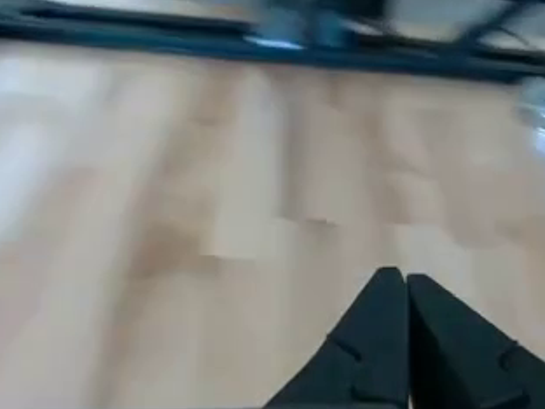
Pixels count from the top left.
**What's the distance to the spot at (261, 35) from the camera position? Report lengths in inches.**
25.6

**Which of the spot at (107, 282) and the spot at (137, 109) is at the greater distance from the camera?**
spot at (137, 109)

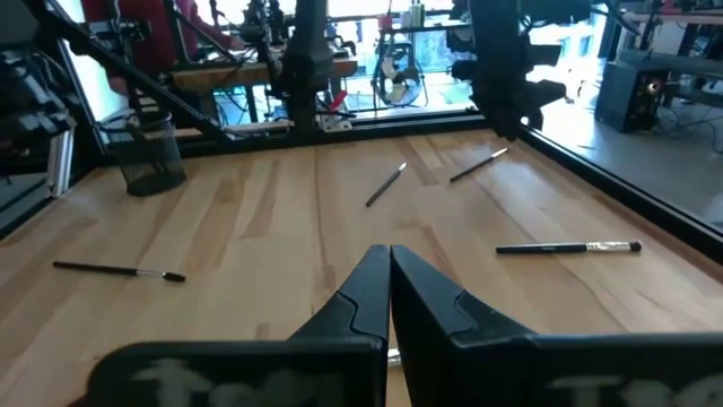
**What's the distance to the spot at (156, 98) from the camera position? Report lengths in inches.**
23.3

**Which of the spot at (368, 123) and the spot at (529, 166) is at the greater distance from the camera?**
spot at (368, 123)

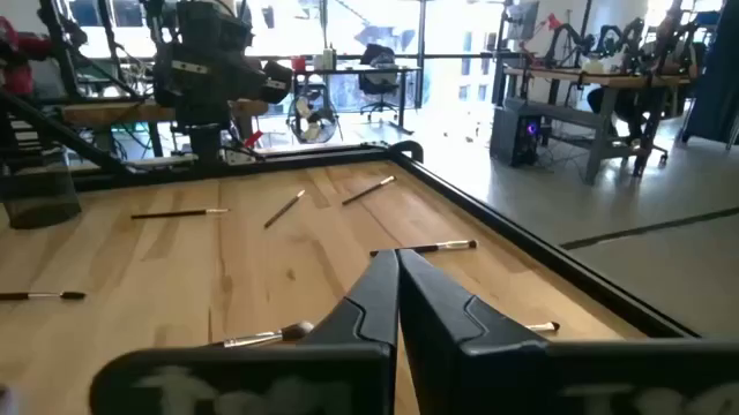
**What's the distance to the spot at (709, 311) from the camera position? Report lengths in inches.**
63.4

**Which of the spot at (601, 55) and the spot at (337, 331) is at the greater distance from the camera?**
spot at (601, 55)

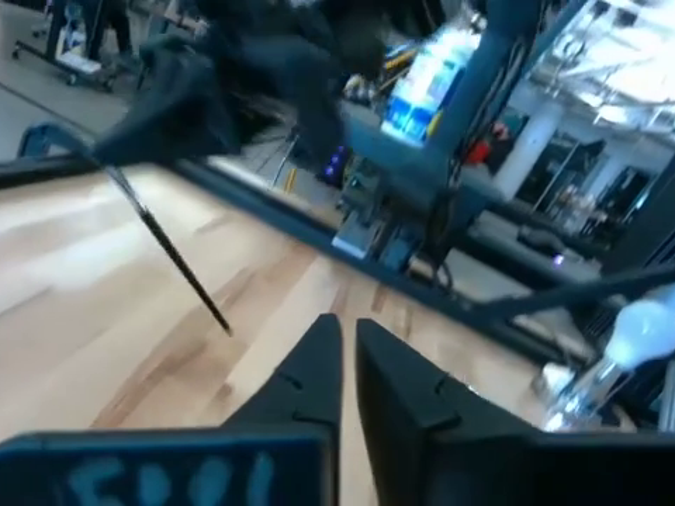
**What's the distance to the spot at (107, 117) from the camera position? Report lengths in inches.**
131.3

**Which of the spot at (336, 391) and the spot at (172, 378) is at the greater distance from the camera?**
spot at (172, 378)

